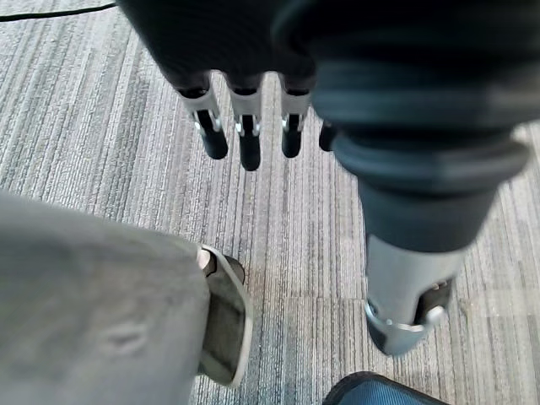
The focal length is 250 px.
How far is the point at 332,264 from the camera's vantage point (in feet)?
1.469

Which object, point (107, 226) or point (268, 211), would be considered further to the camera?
point (268, 211)

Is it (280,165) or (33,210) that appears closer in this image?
(33,210)

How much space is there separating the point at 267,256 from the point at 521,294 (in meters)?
0.569

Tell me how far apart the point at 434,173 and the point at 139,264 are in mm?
111

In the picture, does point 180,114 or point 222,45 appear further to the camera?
point 180,114

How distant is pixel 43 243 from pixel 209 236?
320 millimetres

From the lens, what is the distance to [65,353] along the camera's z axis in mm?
105

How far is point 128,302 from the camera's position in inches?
3.85

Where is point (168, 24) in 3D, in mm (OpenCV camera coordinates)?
(-27, -46, 63)

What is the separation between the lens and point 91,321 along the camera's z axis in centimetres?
11.8

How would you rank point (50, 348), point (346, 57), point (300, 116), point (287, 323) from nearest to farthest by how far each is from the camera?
point (346, 57), point (50, 348), point (300, 116), point (287, 323)

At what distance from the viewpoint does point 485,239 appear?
55.8cm

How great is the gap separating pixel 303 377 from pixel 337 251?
0.677 ft

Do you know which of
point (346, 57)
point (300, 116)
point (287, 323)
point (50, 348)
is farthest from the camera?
point (287, 323)

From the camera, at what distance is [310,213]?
0.464m

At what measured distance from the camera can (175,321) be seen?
0.358ft

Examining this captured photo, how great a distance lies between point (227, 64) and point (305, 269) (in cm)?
39.0

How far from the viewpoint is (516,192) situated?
62.9 cm

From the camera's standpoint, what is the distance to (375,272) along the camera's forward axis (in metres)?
0.064

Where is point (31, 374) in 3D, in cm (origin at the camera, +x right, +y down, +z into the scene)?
(-9.3, 6.2, 9.3)

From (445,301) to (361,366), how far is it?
43.2 centimetres

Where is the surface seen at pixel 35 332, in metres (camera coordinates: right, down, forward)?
(-0.097, 0.049, 0.099)
